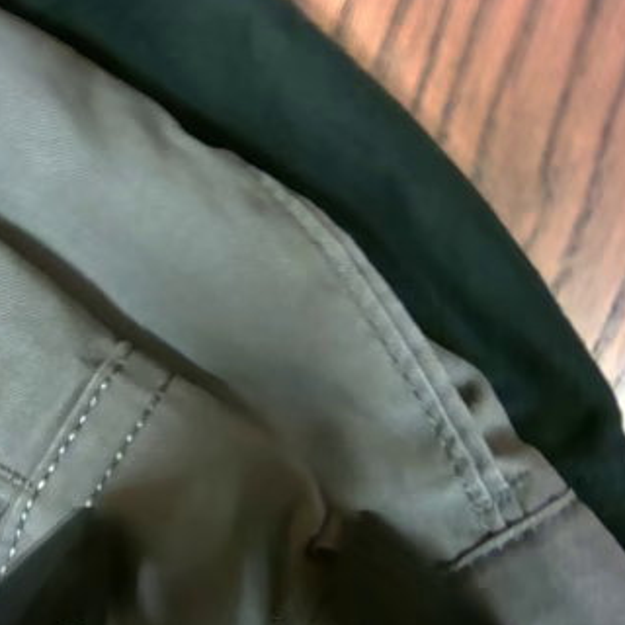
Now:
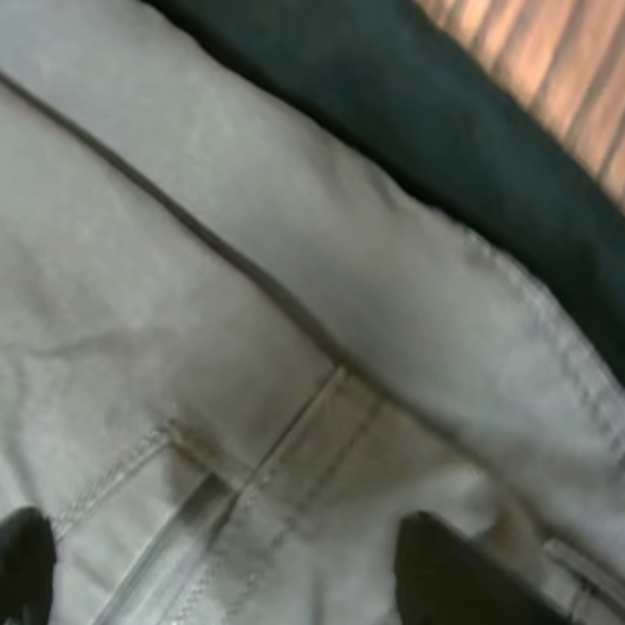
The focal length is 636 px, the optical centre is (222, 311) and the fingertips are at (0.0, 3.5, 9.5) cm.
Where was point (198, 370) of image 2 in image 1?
out of view
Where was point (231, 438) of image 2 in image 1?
out of view
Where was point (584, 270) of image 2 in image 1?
[394, 211]
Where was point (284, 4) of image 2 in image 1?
out of view
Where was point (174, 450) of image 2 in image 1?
out of view
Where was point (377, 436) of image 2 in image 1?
[166, 422]
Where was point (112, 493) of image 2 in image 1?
out of view
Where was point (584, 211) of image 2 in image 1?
[385, 140]
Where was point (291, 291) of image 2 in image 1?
[55, 251]
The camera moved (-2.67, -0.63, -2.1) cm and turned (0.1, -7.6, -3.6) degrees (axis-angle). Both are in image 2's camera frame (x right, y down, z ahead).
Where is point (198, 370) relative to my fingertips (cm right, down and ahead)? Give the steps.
Match in image 1: out of view, so can't triangulate
Depth ≈ 13.1 cm
Right of the camera = (x - centre x) * depth / focal length = (198 - 222) * 13.1 / 636 = -0.5 cm
Down from the camera = (y - centre y) * depth / focal length = (370 - 311) * 13.1 / 636 = 1.2 cm
Offset = (right, down, depth) - fingertips = (-0.5, 1.2, 13.1) - (0.0, 3.5, 9.5) = (-0.5, -2.3, 3.6) cm
Would the fingertips close on that exact spot? no
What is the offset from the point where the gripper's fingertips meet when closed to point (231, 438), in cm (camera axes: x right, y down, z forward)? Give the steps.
Match in image 1: out of view, so can't triangulate
Depth ≈ 13.0 cm
Right of the camera = (x - centre x) * depth / focal length = (231 - 222) * 13.0 / 636 = 0.2 cm
Down from the camera = (y - centre y) * depth / focal length = (438 - 311) * 13.0 / 636 = 2.6 cm
Offset = (right, down, depth) - fingertips = (0.2, 2.6, 13.0) - (0.0, 3.5, 9.5) = (0.2, -0.9, 3.5) cm
Would the fingertips close on that exact spot? no
